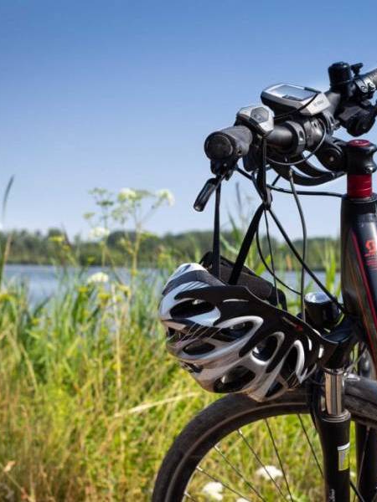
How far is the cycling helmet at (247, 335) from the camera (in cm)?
148.2
